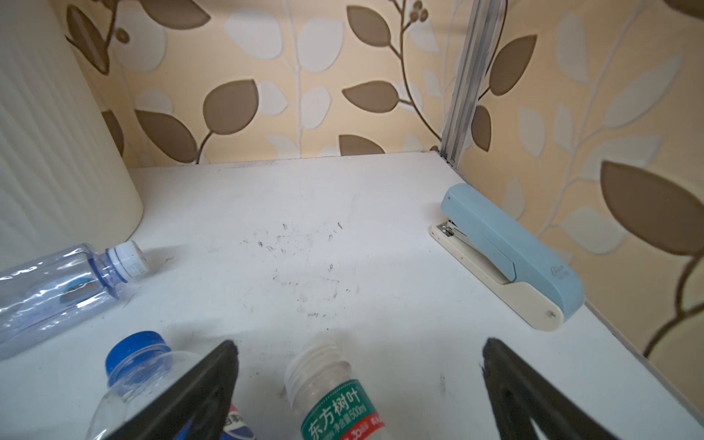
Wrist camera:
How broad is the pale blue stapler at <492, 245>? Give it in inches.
Something like 2.5 in.
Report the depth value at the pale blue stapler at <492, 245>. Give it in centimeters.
24.3 cm or so.
